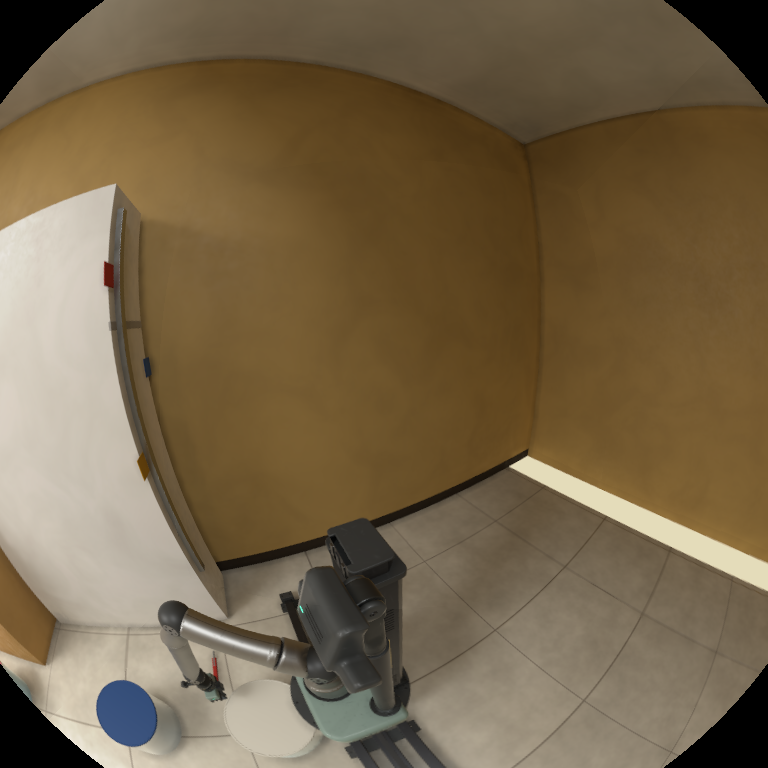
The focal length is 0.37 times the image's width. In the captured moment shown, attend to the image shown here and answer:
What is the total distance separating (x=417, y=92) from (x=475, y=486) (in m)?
2.989

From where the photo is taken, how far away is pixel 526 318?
2.054 metres

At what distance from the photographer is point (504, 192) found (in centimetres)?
170.9

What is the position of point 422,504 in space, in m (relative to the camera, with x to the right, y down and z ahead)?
(0.274, 0.858, 1.903)

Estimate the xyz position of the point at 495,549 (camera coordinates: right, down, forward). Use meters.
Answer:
(0.679, 1.008, 1.452)

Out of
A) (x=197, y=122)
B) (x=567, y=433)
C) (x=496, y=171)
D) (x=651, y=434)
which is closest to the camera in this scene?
(x=197, y=122)

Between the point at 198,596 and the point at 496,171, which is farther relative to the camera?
the point at 496,171

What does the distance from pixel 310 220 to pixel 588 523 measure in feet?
8.207

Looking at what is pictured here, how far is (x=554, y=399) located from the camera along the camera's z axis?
216.1 centimetres

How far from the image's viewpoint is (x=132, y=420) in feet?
2.329

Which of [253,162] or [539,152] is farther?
[539,152]

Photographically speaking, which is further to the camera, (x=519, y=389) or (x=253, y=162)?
(x=519, y=389)

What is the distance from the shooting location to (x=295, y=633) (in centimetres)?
95.1

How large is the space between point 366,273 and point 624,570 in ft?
7.422

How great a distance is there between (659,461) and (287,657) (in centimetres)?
237.7

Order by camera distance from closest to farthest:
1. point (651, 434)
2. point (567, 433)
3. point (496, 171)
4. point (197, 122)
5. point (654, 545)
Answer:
1. point (197, 122)
2. point (654, 545)
3. point (651, 434)
4. point (496, 171)
5. point (567, 433)

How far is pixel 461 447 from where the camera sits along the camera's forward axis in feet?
6.439

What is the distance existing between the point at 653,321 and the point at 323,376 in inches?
84.51

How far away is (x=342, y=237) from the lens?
1.264 metres

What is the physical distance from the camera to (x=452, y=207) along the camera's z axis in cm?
152.1

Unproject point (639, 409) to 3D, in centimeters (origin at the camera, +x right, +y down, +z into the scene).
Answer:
(183.0, 18.3, 146.8)

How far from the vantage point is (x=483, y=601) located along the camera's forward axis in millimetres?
1102

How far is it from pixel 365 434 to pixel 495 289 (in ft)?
4.308
